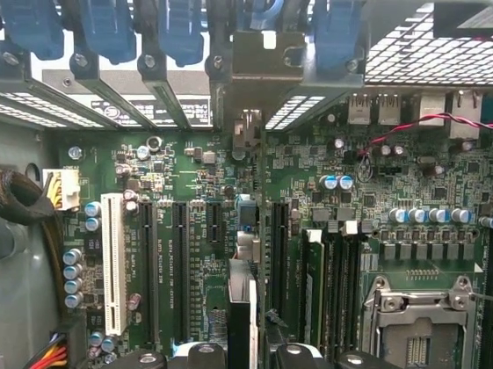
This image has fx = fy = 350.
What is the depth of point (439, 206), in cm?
22.0
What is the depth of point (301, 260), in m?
0.220
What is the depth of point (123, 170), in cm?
21.1
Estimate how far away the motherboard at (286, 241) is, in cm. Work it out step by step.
Physical size ~ 27.3 cm
Endpoints: (65, 226), (487, 256)
Size in pixels = sqrt((487 - 65)**2 + (256 - 226)**2) = 423 px
Distance from the camera = focal length * physical size / size in pixels = 350 * 27.3 / 423 = 22.6 cm
